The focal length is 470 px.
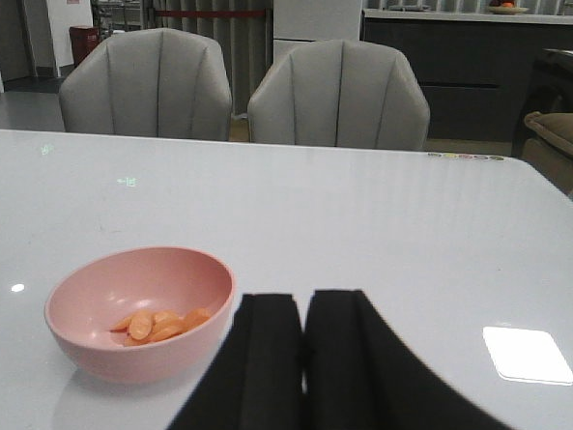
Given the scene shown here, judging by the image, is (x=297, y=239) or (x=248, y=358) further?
(x=297, y=239)

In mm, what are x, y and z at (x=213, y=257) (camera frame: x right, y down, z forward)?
(-62, 36, 407)

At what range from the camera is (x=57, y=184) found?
27.85 inches

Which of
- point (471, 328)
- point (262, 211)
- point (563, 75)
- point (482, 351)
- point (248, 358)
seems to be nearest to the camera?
point (248, 358)

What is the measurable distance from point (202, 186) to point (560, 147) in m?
1.178

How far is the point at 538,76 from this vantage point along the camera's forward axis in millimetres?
1976

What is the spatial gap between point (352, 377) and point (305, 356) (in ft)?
0.042

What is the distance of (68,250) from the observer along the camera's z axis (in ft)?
1.746

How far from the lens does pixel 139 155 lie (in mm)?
838

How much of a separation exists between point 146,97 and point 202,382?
142.2cm

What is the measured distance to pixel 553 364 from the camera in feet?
1.273

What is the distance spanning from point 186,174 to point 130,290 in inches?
14.51

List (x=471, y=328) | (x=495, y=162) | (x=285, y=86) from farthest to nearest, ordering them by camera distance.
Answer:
(x=285, y=86), (x=495, y=162), (x=471, y=328)

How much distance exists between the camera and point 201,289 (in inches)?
16.35

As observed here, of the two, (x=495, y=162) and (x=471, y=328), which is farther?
(x=495, y=162)

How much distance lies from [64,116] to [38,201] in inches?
30.82

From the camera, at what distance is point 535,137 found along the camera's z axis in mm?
1542

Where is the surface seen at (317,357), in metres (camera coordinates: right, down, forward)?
(0.007, 0.031, 0.104)

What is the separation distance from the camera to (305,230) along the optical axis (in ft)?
1.944

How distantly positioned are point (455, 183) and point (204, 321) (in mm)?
517

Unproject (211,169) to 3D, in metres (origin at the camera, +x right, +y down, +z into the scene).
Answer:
(-0.124, -0.075, 0.781)

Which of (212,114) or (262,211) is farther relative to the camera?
(212,114)

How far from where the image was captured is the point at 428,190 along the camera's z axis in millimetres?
724
